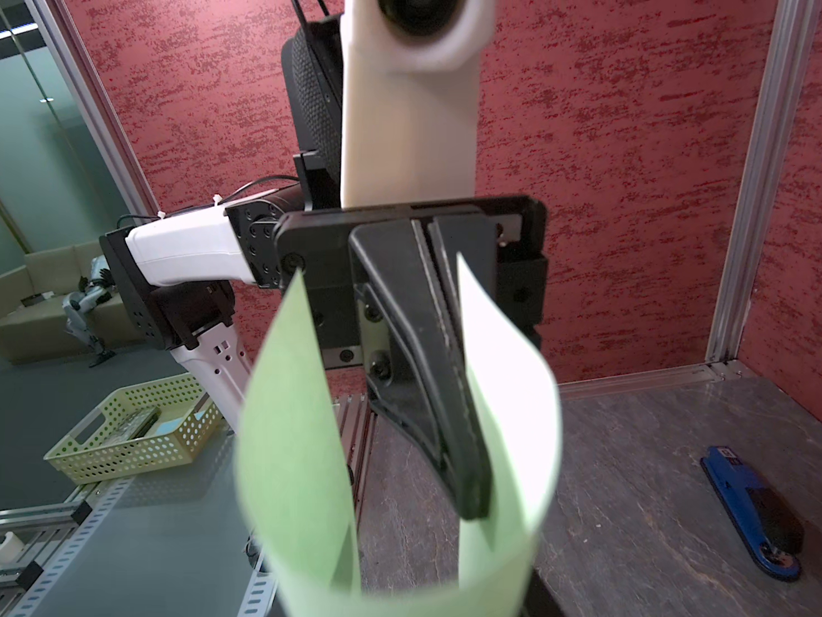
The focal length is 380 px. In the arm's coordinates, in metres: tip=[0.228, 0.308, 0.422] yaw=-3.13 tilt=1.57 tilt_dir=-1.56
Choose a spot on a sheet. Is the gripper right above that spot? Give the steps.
Sheet: pixel (476, 608)
Going straight down, the gripper lands: below the picture
Gap right in the picture ≈ 0.014 m
Gap up in the picture ≈ -0.030 m (measured in the arm's xy plane; from this camera angle, the point appears above the landing spot)
Picture right, in the arm's axes = (cos(yaw), sin(yaw)) = (cos(-3.13), sin(-3.13)) = (-1.000, -0.012)
Picture up, in the arm's axes = (-sin(yaw), cos(yaw)) = (0.012, -1.000)
Move = gap right × picture right + gap up × picture up = 0.014 × (-1.000, -0.012) + (-0.030) × (0.012, -1.000) = (-0.014, 0.030) m
Target = tip + move = (0.228, 0.308) + (-0.014, 0.030) = (0.214, 0.338) m
Length of the move = √((-0.014)² + 0.030²) = 0.033 m
Lined up (within 0.02 m)? 0.033 ≥ 0.02, so no
